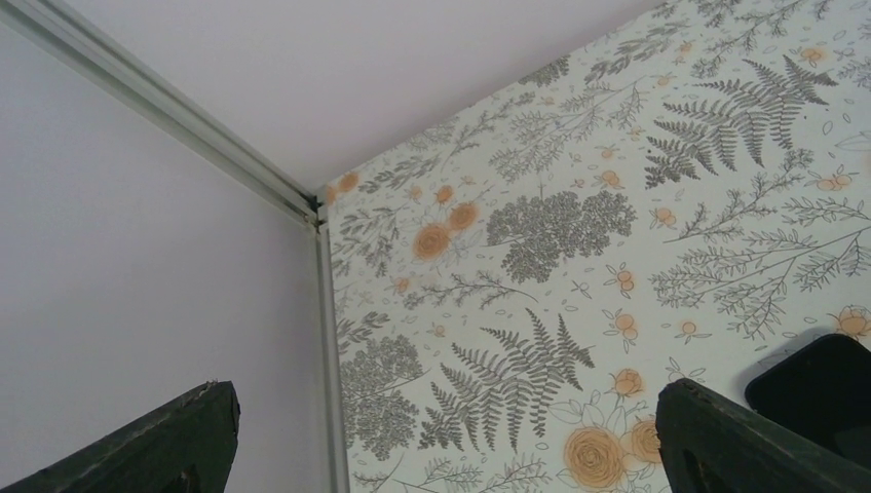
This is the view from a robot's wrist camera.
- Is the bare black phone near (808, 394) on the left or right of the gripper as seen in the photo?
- right
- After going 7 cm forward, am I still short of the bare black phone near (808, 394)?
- yes
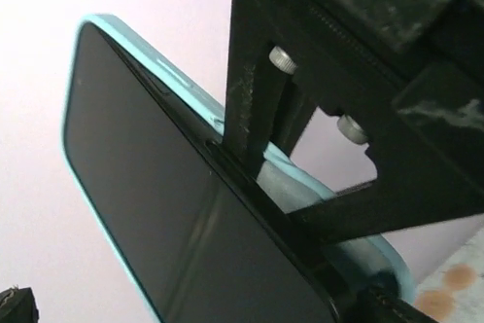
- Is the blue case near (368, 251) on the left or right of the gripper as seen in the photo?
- right
